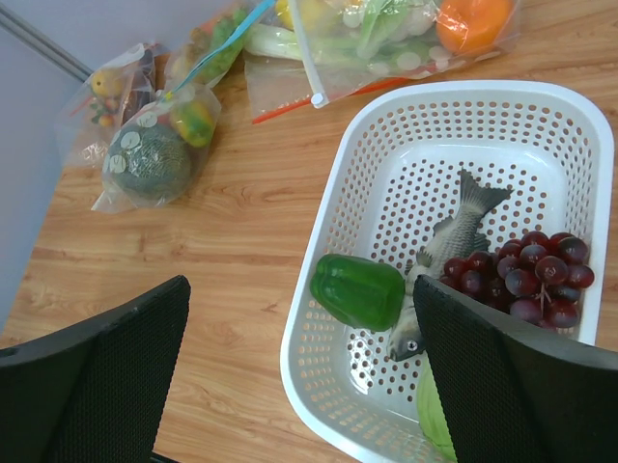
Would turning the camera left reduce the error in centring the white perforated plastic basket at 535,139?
no
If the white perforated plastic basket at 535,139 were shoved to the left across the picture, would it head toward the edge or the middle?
the middle
